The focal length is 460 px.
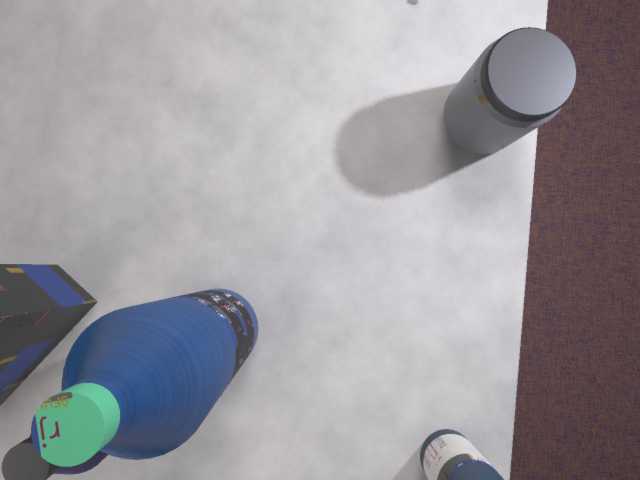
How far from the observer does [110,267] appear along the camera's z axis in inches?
19.76

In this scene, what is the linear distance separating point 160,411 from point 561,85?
40.0 centimetres

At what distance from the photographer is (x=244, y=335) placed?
39.8 cm

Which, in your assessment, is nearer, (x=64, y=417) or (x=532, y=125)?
(x=64, y=417)

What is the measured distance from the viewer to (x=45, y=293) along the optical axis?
424 millimetres

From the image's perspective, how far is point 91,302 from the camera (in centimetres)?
48.4

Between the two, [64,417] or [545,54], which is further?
[545,54]

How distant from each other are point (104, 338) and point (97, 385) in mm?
44

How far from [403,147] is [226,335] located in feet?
0.984

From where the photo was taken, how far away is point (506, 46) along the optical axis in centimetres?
40.1

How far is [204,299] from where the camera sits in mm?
368

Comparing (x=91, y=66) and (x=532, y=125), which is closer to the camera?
(x=532, y=125)

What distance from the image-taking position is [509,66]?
400 millimetres

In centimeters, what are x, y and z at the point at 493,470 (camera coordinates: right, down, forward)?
(15.2, 20.2, 40.5)

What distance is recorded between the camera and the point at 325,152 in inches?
20.27

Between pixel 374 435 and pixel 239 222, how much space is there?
27.3 centimetres

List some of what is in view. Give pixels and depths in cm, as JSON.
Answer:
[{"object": "jar", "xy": [510, 90], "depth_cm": 39.9}]

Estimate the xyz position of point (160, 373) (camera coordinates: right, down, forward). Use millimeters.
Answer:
(-82, 68, 236)
